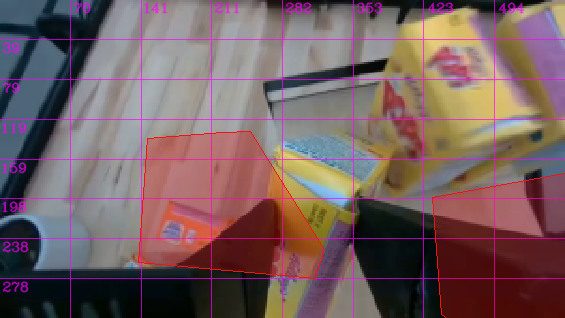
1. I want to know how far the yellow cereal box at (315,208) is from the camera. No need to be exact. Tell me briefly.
The camera is 10 centimeters from the yellow cereal box at (315,208).
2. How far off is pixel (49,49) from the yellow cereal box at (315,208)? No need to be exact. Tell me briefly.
Estimated: 65 centimeters.
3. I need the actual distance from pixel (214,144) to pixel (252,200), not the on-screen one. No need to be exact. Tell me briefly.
Looks like 11 centimeters.
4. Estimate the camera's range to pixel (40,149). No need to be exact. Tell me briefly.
Depth: 46 centimeters.
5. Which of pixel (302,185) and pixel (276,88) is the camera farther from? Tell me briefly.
Probably pixel (276,88).
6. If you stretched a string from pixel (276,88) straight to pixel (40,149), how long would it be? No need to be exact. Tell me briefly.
It comes to 45 centimeters.
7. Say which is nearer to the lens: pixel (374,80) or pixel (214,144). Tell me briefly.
Going with pixel (374,80).
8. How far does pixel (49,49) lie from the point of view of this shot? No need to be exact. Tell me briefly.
Roughly 52 centimeters.
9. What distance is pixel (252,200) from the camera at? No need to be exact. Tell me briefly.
I'd estimate 41 centimeters.
